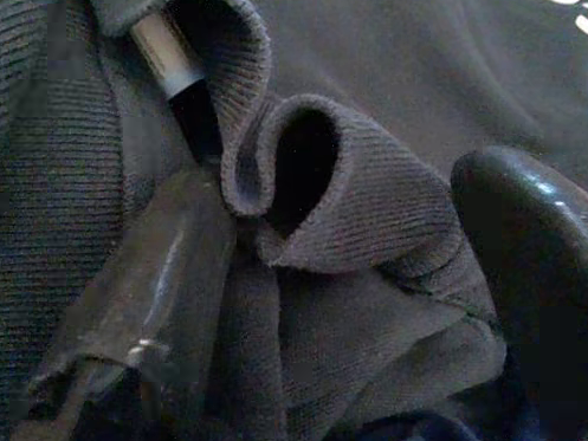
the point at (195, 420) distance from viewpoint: 7 centimetres.
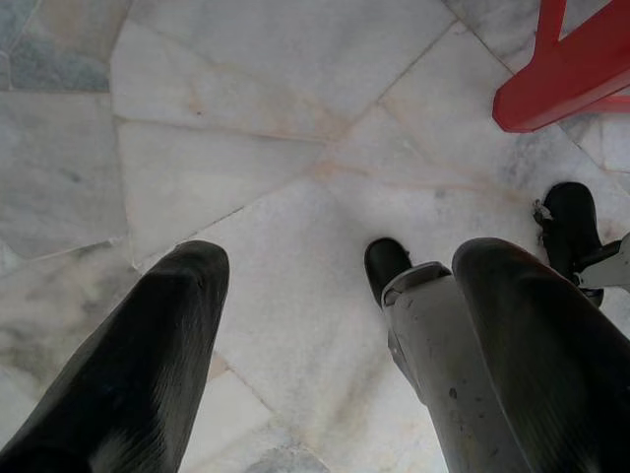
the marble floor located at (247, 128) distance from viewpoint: 63 centimetres.
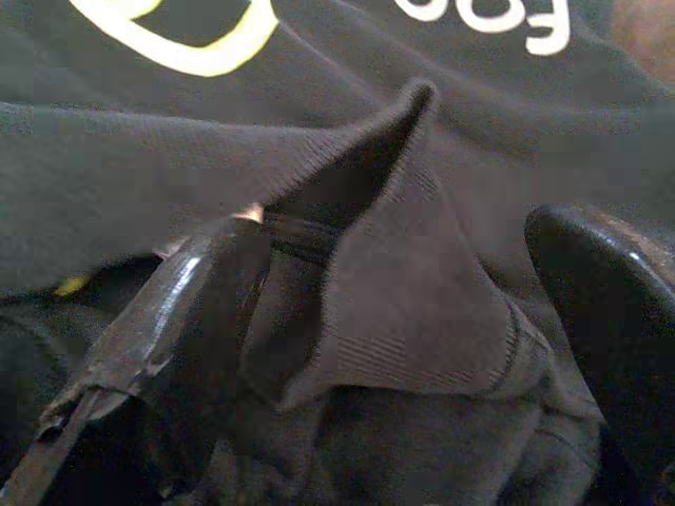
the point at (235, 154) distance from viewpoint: 10 centimetres.
